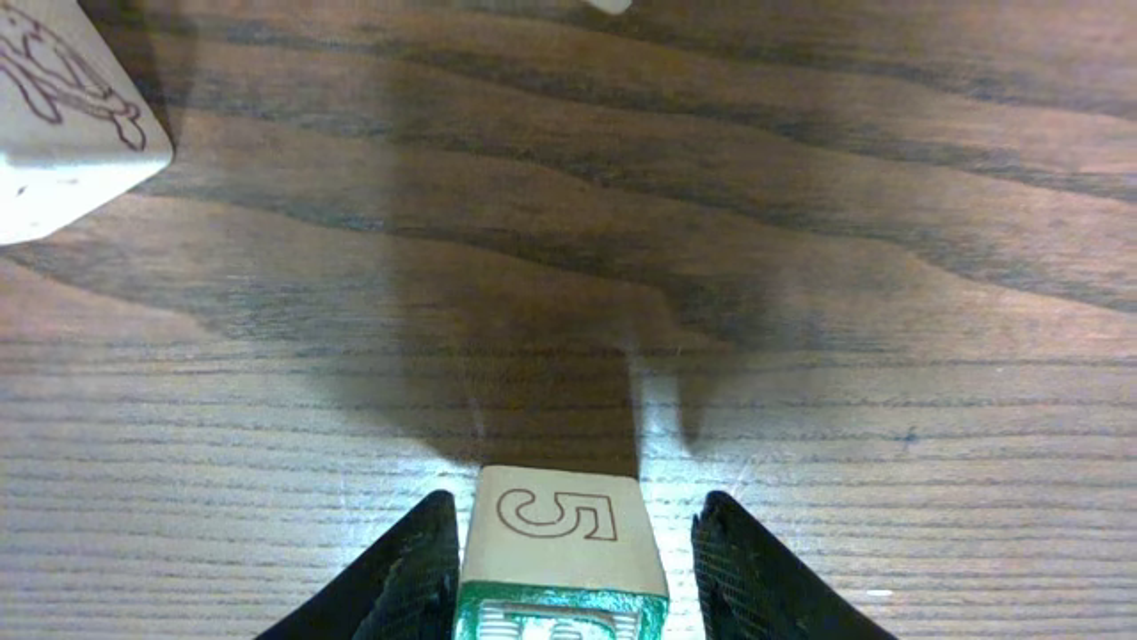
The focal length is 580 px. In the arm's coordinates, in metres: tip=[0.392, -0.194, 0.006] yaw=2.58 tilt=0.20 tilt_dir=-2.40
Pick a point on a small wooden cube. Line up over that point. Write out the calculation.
Small wooden cube: at (567, 521)
Spot straight below the gripper: (566, 525)
Gap right in the image ≈ 0.000 m
Gap up in the image ≈ 0.001 m
Image right, in the arm's axes = (cos(yaw), sin(yaw)) = (cos(2.58), sin(2.58)) = (-0.846, 0.533)
Image up, in the arm's axes = (-sin(yaw), cos(yaw)) = (-0.533, -0.846)
Move = gap right × image right + gap up × image up = 0.000 × (-0.846, 0.533) + 0.001 × (-0.533, -0.846) = (-0.001, -0.001) m
Target = tip + move = (0.392, -0.194) + (-0.001, -0.001) = (0.391, -0.195) m
Length of the move = √((-0.001)² + (-0.001)²) = 0.001 m
Already lined up (within 0.02 m)? 0.001 < 0.02, so yes
